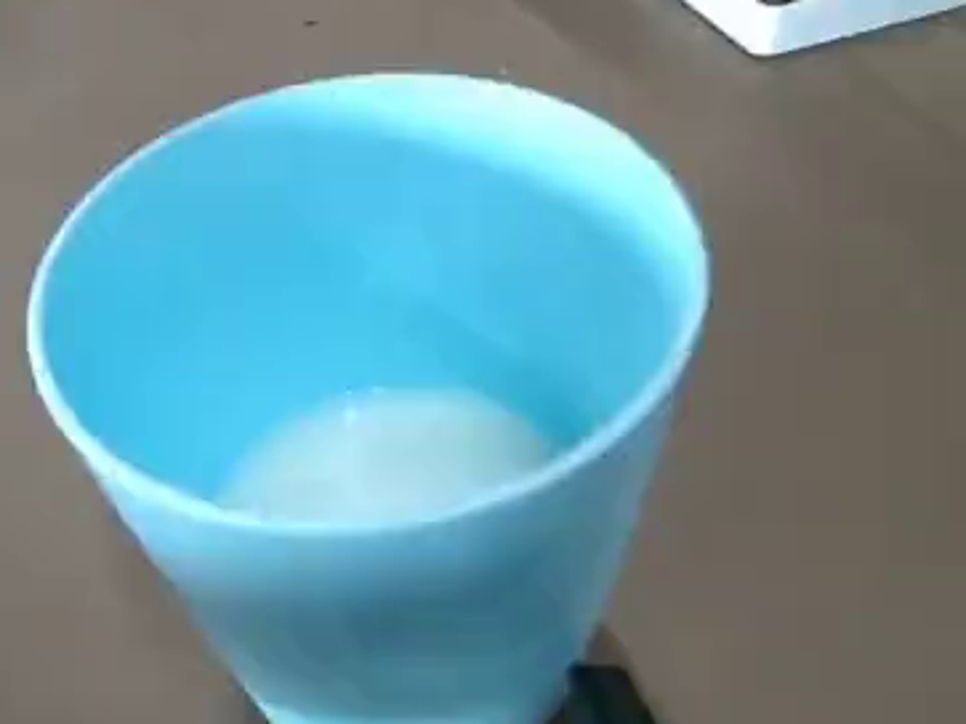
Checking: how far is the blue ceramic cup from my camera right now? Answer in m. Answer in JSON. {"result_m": 0.174}
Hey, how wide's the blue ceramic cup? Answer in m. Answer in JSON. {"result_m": 0.076}
